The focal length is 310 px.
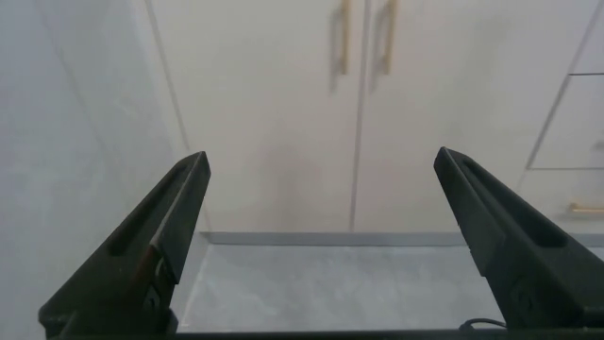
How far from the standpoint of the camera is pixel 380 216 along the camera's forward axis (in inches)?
32.58

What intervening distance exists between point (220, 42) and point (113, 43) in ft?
0.59

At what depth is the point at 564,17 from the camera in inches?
21.99

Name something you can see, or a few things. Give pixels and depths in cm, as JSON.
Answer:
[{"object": "double cabinet doors", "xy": [363, 113], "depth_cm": 66.4}]

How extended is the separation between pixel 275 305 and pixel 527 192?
70.9 centimetres

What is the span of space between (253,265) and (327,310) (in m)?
0.25

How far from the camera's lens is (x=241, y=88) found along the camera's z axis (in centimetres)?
63.5

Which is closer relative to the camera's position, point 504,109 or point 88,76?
point 88,76

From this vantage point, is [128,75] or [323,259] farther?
[323,259]

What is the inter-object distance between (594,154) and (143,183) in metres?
1.02

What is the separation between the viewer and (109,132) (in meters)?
0.52

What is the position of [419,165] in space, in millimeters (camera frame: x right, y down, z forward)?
(286, -22, 735)

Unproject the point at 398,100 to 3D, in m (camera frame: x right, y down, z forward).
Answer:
(0.208, -0.156, 0.646)

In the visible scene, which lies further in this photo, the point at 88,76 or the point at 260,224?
the point at 260,224

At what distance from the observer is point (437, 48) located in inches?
23.16

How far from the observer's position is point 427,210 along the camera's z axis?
0.81 meters

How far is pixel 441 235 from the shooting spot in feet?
2.95

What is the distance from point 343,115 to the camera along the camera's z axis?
0.67m
